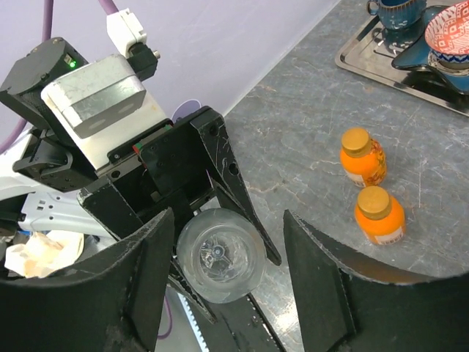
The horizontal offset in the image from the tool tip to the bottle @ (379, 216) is 0.19 meters to the right.
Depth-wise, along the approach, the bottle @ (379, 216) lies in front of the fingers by 0.12 meters.
